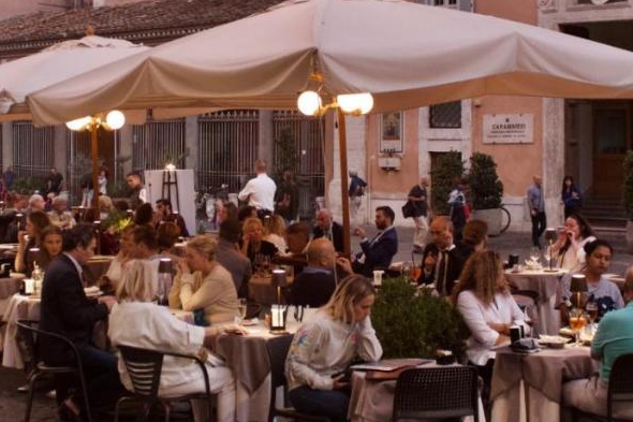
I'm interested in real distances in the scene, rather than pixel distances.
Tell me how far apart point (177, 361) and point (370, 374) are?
1.54 meters

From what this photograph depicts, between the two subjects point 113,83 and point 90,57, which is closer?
point 113,83

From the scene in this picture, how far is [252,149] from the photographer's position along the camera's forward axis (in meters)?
25.9

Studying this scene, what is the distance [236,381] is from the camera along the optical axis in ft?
22.3

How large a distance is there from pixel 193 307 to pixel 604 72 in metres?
3.51

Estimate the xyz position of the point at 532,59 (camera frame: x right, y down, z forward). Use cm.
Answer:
(152, -107, 758)

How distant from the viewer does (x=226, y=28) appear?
8430mm

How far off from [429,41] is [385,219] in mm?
3258

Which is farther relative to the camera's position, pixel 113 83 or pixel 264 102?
pixel 264 102

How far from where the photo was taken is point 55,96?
9.60 meters

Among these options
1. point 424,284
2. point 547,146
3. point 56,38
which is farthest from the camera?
point 56,38

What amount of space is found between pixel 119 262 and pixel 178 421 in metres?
1.43

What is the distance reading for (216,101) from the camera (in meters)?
10.7

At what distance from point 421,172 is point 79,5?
20083mm

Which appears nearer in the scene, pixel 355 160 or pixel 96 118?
pixel 96 118

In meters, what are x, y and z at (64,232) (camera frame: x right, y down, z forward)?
(-1.98, 0.17, 8.35)

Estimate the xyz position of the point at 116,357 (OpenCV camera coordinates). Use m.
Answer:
(-1.36, 0.99, 7.28)

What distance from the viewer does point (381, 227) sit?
34.4 ft

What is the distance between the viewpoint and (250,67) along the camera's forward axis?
7.35 m

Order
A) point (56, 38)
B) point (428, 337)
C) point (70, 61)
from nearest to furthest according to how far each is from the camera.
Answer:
point (428, 337)
point (70, 61)
point (56, 38)

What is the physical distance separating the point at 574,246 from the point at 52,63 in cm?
602

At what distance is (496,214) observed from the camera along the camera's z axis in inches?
804

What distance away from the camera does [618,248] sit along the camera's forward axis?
18673mm
